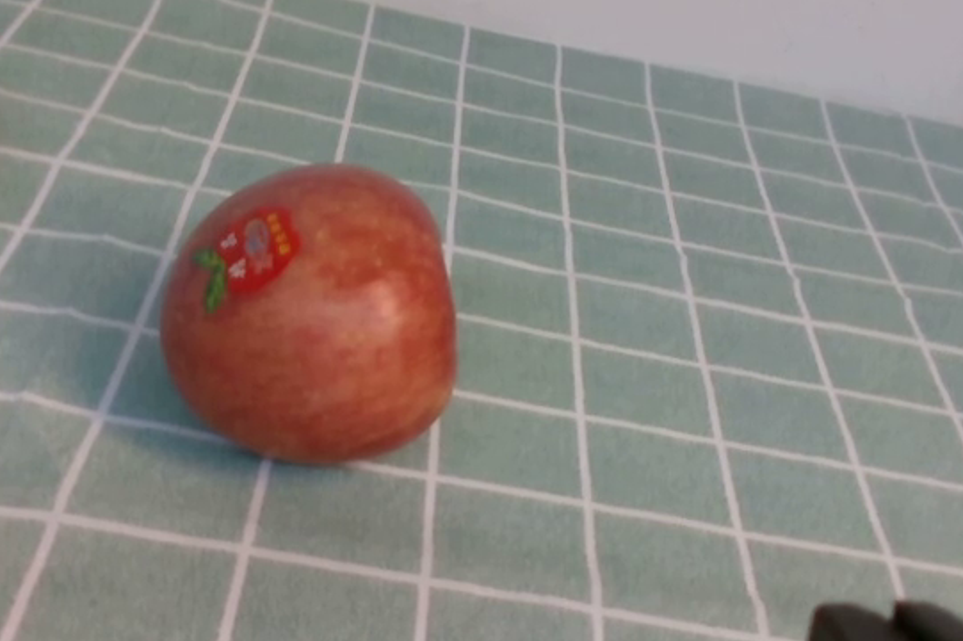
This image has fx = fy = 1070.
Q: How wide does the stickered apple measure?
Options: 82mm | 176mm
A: 82mm
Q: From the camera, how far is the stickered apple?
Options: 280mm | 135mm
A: 280mm
